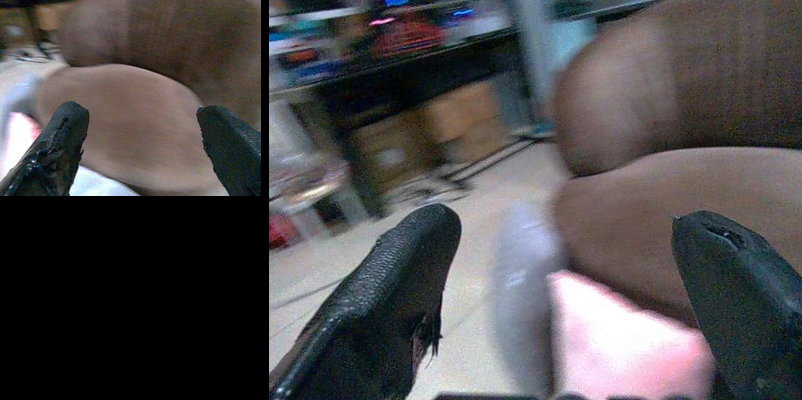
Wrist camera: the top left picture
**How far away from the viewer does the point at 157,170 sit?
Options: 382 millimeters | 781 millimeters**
382 millimeters

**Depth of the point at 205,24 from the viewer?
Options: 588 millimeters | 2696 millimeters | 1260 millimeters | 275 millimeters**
588 millimeters

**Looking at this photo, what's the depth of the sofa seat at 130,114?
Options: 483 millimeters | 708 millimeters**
483 millimeters

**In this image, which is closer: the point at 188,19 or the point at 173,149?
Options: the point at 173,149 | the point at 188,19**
the point at 173,149

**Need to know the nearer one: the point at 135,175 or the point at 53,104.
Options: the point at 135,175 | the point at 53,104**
the point at 135,175

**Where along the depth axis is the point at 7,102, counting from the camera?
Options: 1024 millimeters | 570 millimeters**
570 millimeters

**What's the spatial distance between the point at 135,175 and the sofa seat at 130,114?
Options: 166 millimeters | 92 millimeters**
166 millimeters

